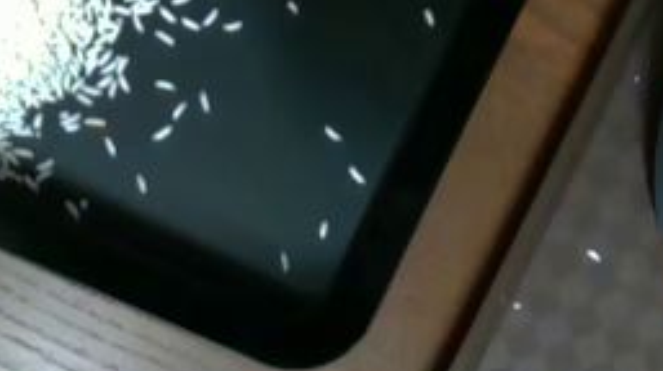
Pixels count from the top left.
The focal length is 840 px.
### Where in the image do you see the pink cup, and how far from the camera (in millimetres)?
I don't see a pink cup.

